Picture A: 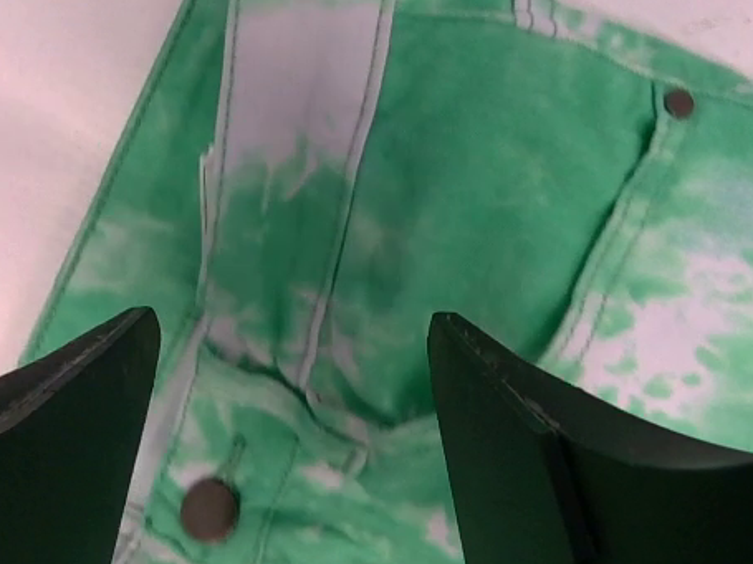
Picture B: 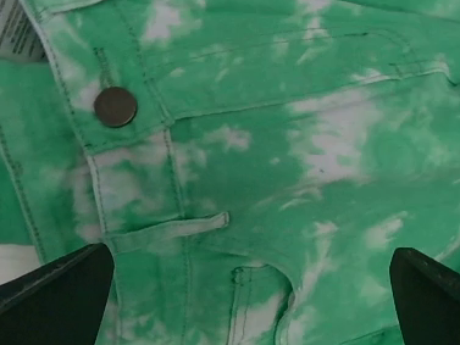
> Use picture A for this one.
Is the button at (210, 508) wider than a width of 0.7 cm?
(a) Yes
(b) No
a
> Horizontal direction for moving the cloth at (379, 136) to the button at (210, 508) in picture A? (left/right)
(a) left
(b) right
a
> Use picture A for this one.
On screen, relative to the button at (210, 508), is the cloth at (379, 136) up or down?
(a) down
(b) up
b
